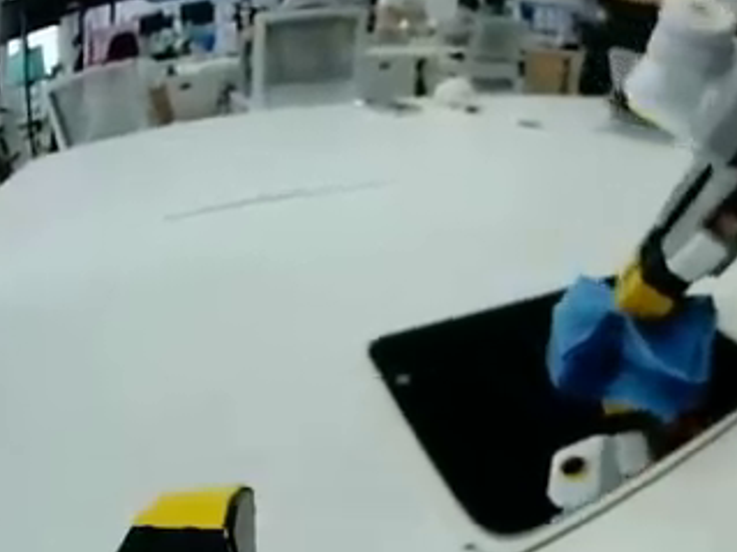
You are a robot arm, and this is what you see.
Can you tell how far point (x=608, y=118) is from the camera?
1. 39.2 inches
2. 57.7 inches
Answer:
1.
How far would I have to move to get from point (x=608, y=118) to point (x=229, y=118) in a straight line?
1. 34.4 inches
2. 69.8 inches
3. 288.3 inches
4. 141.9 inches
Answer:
1.
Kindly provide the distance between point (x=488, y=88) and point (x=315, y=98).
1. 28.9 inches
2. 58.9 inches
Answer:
2.
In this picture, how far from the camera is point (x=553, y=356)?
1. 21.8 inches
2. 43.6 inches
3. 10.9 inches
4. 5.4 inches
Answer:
3.
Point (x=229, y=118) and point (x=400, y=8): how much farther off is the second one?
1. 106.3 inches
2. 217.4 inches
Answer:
1.
